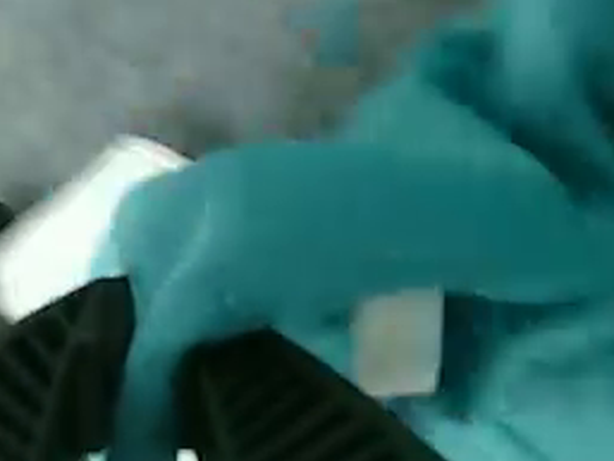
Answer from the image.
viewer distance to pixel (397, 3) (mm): 222
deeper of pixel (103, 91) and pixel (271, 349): pixel (103, 91)
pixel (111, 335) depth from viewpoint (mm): 120
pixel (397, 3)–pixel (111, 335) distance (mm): 125
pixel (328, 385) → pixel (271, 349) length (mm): 10
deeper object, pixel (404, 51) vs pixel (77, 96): pixel (77, 96)
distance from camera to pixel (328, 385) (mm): 112
